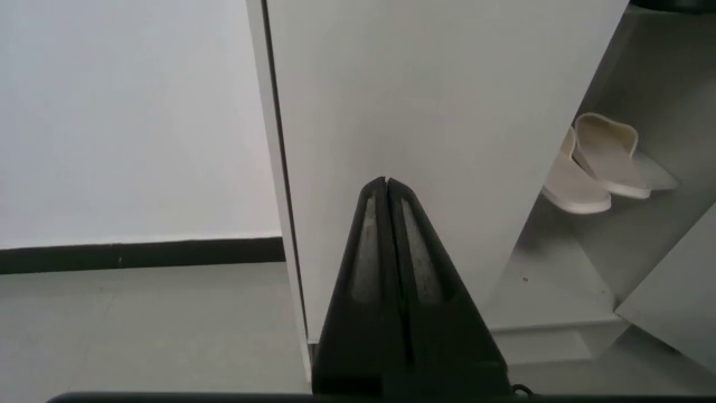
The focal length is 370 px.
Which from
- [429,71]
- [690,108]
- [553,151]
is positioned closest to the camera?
[429,71]

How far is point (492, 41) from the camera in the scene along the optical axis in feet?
0.889

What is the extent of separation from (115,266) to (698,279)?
1.059 m

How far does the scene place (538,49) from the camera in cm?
27.9

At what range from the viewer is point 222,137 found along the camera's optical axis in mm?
647

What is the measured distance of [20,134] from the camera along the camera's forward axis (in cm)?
62.2

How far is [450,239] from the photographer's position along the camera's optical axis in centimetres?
41.0

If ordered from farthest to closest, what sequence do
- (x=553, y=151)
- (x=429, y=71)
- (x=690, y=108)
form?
(x=690, y=108) > (x=553, y=151) > (x=429, y=71)

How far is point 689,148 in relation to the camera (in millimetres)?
497

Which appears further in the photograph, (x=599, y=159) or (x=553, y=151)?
(x=599, y=159)

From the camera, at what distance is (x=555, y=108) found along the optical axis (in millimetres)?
314

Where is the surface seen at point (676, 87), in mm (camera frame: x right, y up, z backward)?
(456, 168, -516)

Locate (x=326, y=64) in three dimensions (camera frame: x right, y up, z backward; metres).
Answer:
(-0.021, 0.103, -0.266)

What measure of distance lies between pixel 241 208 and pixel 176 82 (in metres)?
0.273

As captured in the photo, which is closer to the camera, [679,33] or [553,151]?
[553,151]

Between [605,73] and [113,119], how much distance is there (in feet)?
2.775

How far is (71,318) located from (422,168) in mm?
810

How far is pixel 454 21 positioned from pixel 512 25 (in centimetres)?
4.5

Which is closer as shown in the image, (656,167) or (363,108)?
(363,108)

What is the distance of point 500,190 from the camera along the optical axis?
372 mm

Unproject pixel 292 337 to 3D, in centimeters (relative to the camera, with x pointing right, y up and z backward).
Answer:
(-12.6, -26.2, -72.9)

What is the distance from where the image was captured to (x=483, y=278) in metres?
0.471

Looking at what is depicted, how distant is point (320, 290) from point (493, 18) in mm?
328
